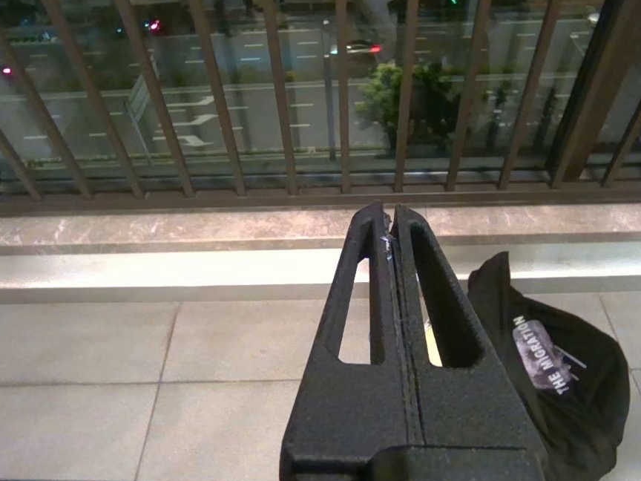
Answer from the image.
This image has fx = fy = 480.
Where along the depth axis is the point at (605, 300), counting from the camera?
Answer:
About 128.8 cm.
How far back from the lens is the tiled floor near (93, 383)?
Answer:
About 124.5 cm.
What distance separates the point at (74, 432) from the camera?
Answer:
About 117.0 cm.
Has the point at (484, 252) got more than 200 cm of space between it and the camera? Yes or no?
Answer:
No.
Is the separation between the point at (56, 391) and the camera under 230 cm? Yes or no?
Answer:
Yes.
